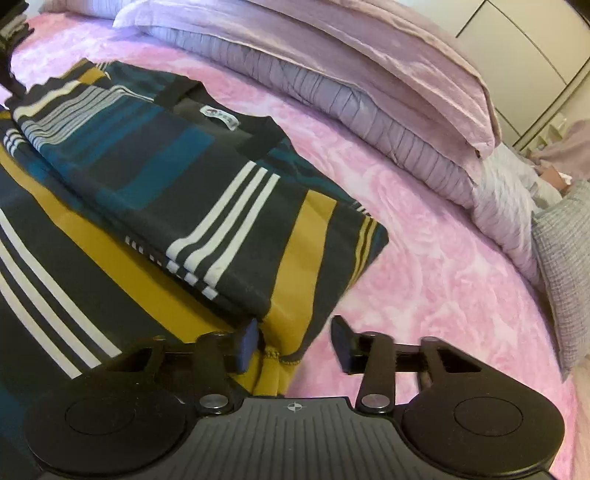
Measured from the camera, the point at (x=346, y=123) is 0.428 meters away.
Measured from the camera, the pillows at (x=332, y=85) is 0.390 meters away.
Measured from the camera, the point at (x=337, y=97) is 0.400 meters away.
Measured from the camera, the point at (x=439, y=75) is 0.319 meters away.
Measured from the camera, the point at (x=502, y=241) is 0.475 meters away.
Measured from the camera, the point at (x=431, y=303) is 0.318 meters away.
